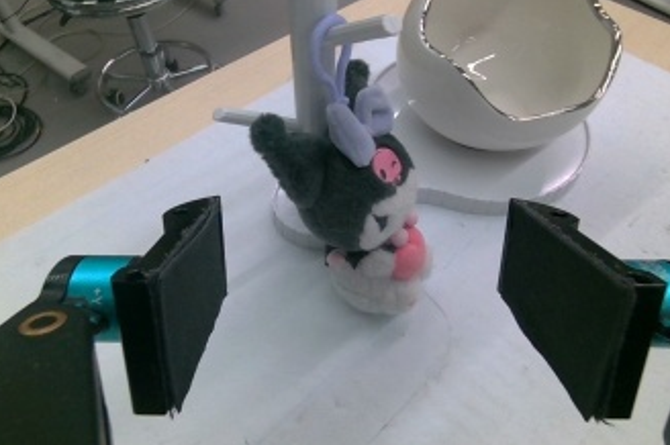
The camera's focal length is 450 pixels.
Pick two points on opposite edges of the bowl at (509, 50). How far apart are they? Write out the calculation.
Actual size ≈ 13.4 cm
Opposite edges: (397, 56), (619, 56)
Apparent size = 619 - 397 = 222 px
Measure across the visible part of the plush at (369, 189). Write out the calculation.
Actual size ≈ 6.0 cm
Opposite edges: (306, 226), (414, 164)
Apparent size = √((414 - 306)² + (226 - 164)²) = 125 px
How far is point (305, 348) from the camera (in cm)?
24.3
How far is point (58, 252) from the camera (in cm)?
28.0
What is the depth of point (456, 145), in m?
0.315
